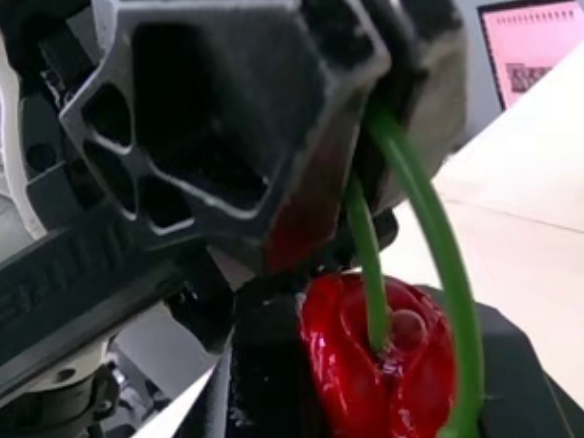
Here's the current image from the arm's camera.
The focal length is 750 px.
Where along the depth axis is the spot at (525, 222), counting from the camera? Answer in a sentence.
Its depth is about 54.8 centimetres.
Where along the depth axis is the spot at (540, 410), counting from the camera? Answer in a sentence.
Its depth is about 6.5 centimetres.
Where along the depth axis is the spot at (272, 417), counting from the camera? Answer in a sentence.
Its depth is about 6.5 centimetres.
